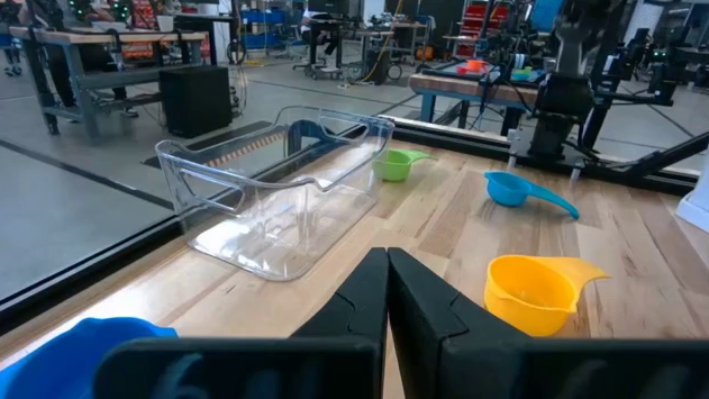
Going straight from the surface at column 28, row 43 to the surface at column 337, row 268 covers 363 cm.
The surface at column 337, row 268 appears at a camera distance of 37 cm.
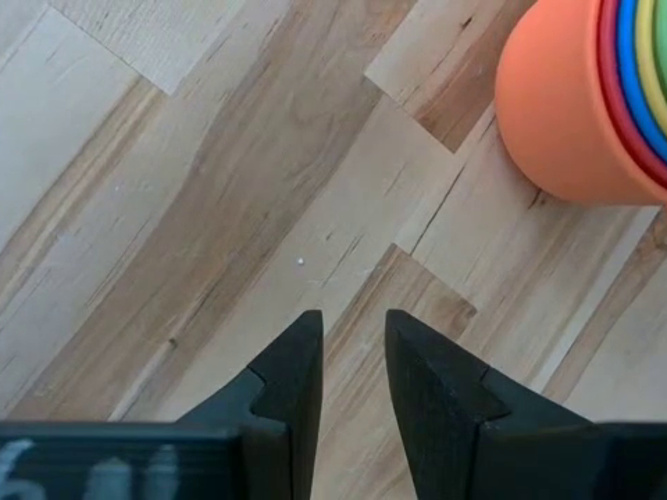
Going straight from the surface at column 400, row 407 to the surface at column 438, row 427 covers 2 cm.
The surface at column 400, row 407 appears at a camera distance of 9 cm.
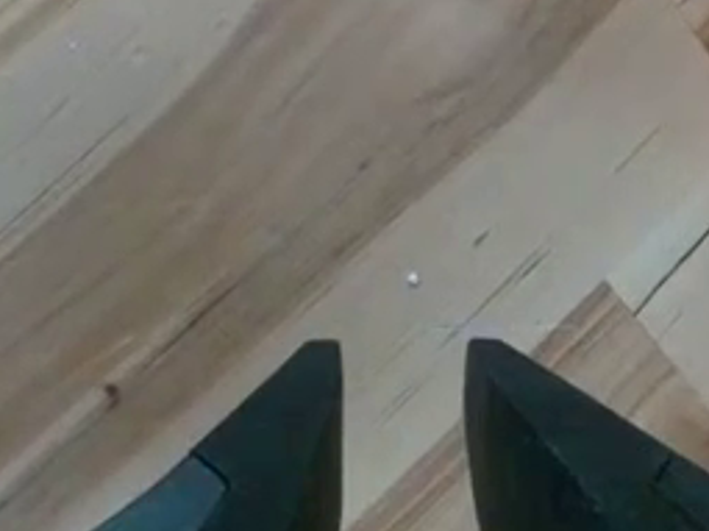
Going straight from the surface at column 643, row 129 to the surface at column 665, row 257 covers 2 cm.
The surface at column 665, row 257 appears at a camera distance of 16 cm.
